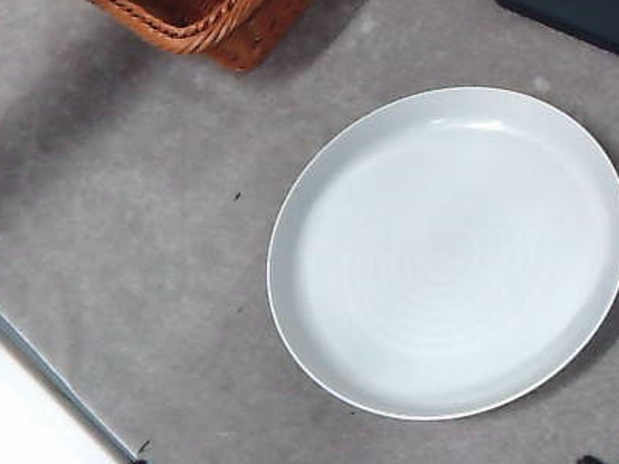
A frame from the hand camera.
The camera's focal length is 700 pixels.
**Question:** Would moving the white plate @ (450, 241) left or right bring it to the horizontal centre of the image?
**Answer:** left

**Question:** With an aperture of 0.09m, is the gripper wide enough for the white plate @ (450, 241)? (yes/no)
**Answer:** no

